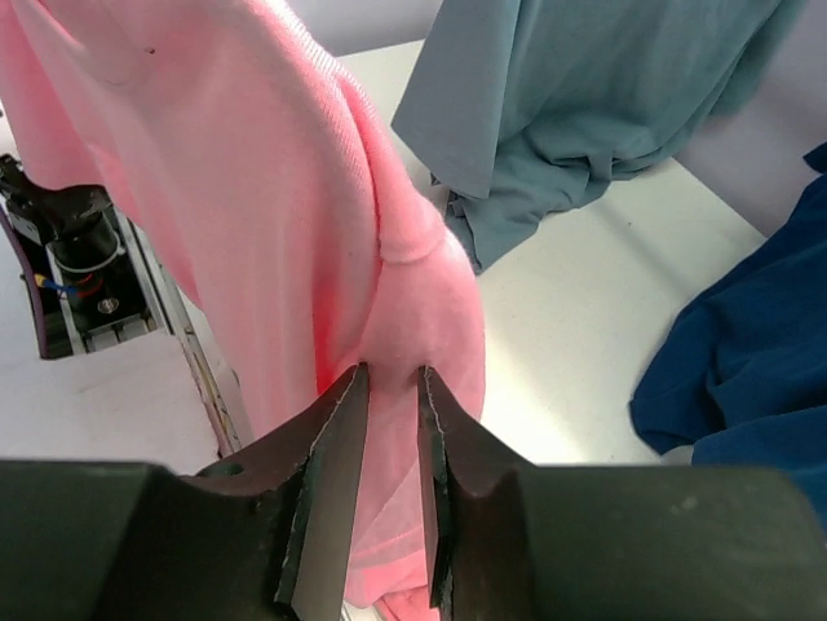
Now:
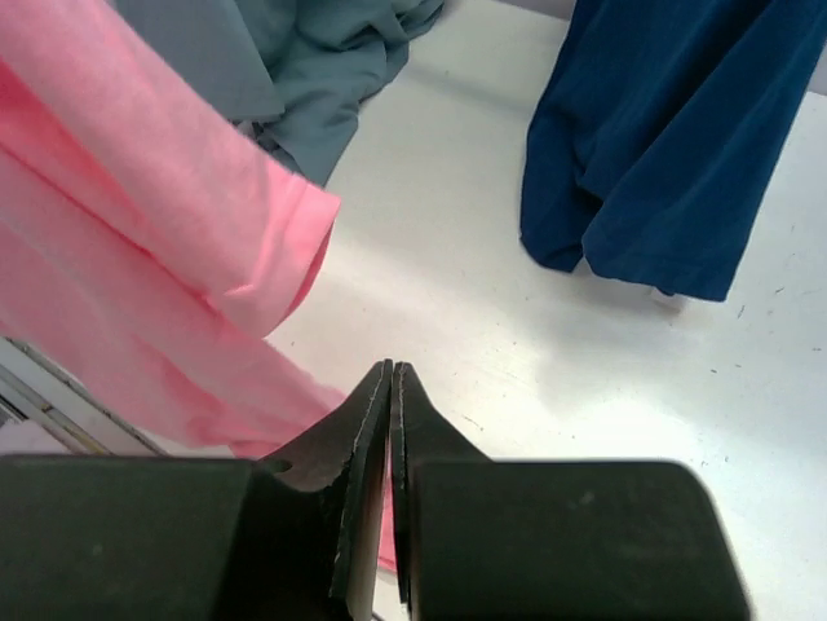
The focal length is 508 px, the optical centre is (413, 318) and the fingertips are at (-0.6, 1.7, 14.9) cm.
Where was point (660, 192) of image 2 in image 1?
[791, 453]
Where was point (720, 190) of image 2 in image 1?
out of view
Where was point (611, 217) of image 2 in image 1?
[733, 445]
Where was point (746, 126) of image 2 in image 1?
out of view
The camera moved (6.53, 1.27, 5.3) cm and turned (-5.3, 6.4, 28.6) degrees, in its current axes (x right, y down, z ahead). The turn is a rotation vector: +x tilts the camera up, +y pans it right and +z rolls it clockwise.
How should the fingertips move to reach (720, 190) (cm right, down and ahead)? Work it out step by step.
Same point in image 1: out of view, so can't triangulate
Estimated depth ≈ 28.9 cm
Right of the camera ≈ 17.7 cm
Down from the camera ≈ -7.3 cm
Offset = (right, down, depth) − fingertips = (17.7, -7.3, 28.9) − (-0.6, 1.7, 14.9) = (18.3, -9.0, 14.0) cm
Between the fingers? no
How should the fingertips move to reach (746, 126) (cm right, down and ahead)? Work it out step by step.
Same point in image 1: out of view, so can't triangulate
Estimated depth ≈ 25.5 cm
Right of the camera ≈ 16.9 cm
Down from the camera ≈ -9.8 cm
Offset = (right, down, depth) − fingertips = (16.9, -9.8, 25.5) − (-0.6, 1.7, 14.9) = (17.5, -11.5, 10.6) cm
Between the fingers? no
